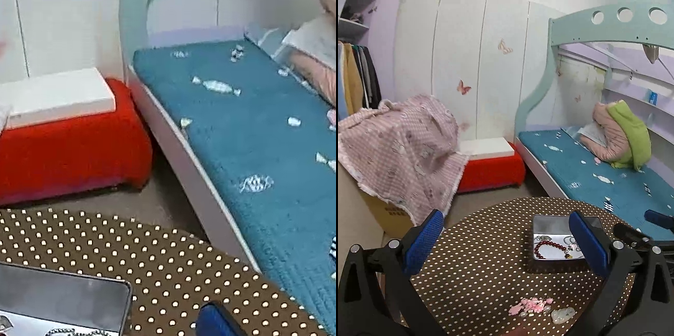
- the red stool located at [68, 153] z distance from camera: 4.0 feet.
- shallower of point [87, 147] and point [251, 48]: Point [87, 147].
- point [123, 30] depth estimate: 4.6 feet.
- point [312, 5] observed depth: 5.3 feet.
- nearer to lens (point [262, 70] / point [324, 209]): Point [324, 209].
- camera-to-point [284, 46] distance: 4.5 feet.
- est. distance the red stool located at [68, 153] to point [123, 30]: 1.8 feet.
